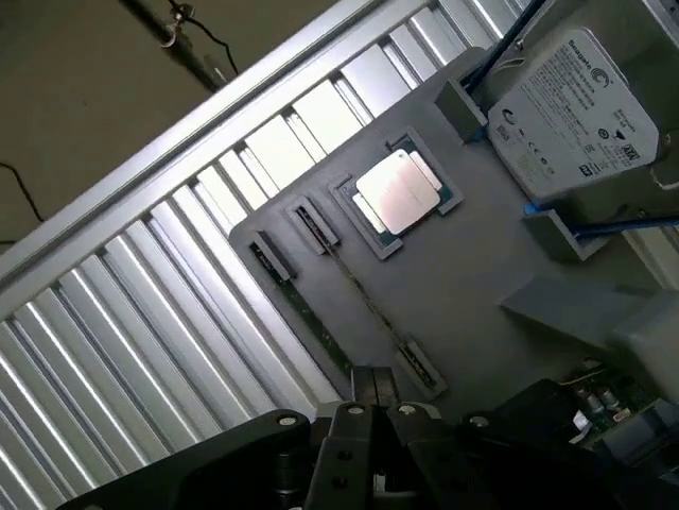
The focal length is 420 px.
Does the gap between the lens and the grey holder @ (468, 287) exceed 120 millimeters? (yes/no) Yes.
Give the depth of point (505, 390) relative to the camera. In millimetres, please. 269
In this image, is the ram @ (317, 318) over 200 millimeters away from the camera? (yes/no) Yes.
